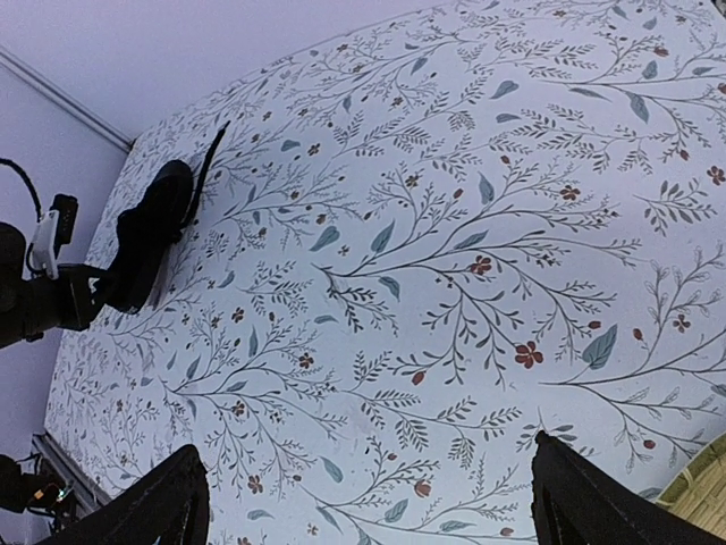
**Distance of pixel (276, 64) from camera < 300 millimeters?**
No

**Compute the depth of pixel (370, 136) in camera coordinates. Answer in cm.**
38.8 centimeters

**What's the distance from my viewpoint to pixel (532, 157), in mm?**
289 millimeters

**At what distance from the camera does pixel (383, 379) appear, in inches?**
11.0 inches

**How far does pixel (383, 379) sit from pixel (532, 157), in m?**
0.214 meters

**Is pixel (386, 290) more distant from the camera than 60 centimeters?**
No

